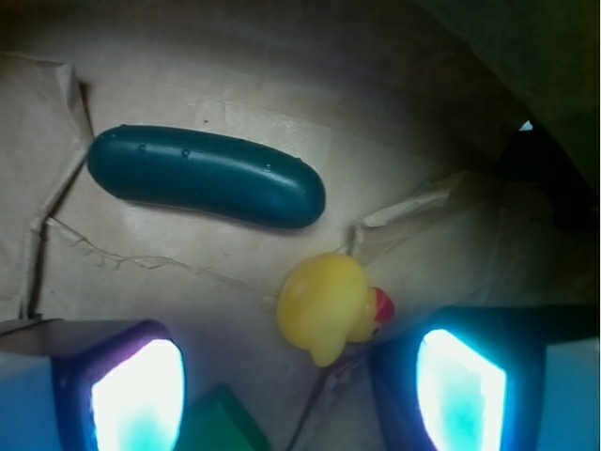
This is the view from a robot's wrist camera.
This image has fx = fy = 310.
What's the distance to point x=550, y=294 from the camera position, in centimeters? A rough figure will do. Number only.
9
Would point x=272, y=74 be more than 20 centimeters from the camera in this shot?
Nope
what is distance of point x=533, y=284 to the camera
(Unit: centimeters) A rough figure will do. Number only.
10
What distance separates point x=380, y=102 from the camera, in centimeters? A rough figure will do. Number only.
11
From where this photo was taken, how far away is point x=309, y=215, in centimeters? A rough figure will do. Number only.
9
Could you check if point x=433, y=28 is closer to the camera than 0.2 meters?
Yep
